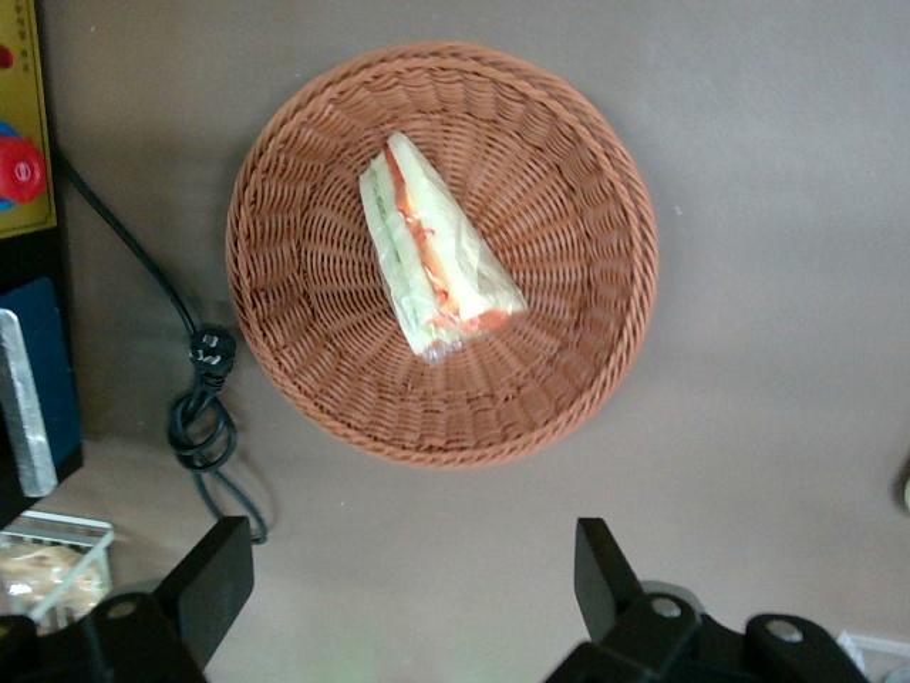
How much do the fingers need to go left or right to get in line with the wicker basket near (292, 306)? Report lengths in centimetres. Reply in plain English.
Compared with the fingertips, the wicker basket near (292, 306) sits off to the side by 11.4 cm to the left.

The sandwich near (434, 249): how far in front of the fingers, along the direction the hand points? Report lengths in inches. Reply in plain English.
Along the gripper's pointing direction, the sandwich near (434, 249) lies ahead of the fingertips by 6.8 in.

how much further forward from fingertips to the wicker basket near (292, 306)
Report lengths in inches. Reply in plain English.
In the pointing direction, the distance still to close between the jaws and the wicker basket near (292, 306) is 10.7 in.

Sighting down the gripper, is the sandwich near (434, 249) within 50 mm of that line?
No

